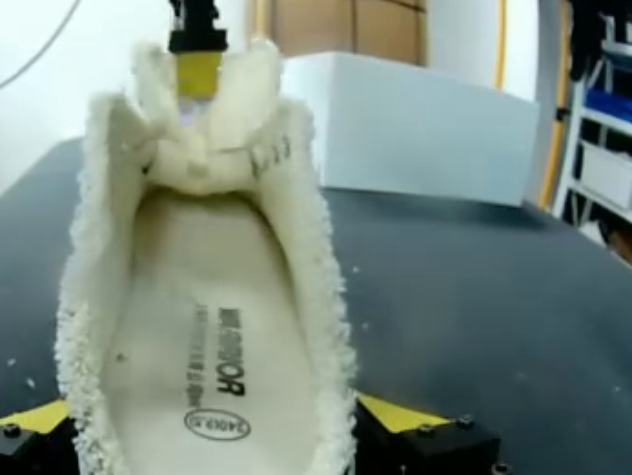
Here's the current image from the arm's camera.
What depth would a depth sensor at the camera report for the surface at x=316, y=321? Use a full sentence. In camera coordinates, the surface at x=316, y=321 has a depth of 10.3cm.
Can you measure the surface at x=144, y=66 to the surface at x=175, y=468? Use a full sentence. The estimated distance from the surface at x=175, y=468 to the surface at x=144, y=66 is 16.3cm.
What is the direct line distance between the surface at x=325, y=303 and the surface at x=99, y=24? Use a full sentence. The vector from the surface at x=325, y=303 to the surface at x=99, y=24 has a length of 161.7cm.
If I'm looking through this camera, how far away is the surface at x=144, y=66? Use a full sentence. As far as I can tell, the surface at x=144, y=66 is 15.3cm from the camera.
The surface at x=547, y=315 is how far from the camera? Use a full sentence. The distance from the camera to the surface at x=547, y=315 comes out to 22.4cm.
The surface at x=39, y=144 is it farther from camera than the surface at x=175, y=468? Yes.
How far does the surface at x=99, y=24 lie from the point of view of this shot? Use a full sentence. From where the picture was taken, the surface at x=99, y=24 is about 118.7cm away.
